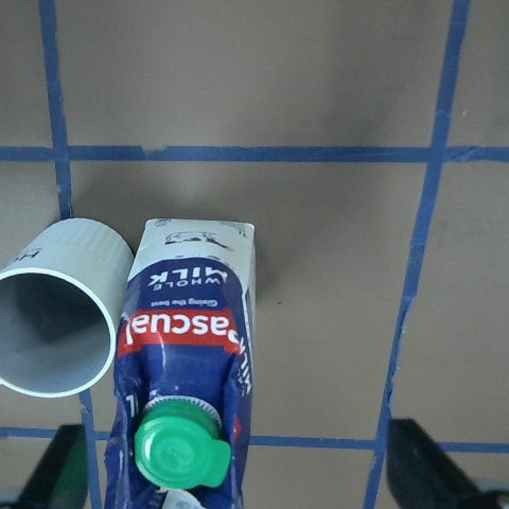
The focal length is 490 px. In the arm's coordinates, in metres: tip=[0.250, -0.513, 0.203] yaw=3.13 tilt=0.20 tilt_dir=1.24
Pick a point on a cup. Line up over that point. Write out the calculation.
Cup: at (42, 320)
Going straight down, the gripper lands at: (232, 392)
Error right in the image ≈ -0.133 m
Error up in the image ≈ -0.041 m, after correcting for the viewing angle (in raw pixels, the point is above the landing spot)
Image right, in the arm's axes = (cos(yaw), sin(yaw)) = (cos(3.13), sin(3.13)) = (-1.000, 0.012)
Image up, in the arm's axes = (-sin(yaw), cos(yaw)) = (-0.012, -1.000)
Move = error right × image right + error up × image up = -0.133 × (-1.000, 0.012) + (-0.041) × (-0.012, -1.000) = (0.133, 0.039) m
Target = tip + move = (0.250, -0.513) + (0.133, 0.039) = (0.383, -0.474) m
Length of the move = √(0.133² + 0.039²) = 0.139 m
Already lined up (within 0.02 m)? 0.139 ≥ 0.02, so no
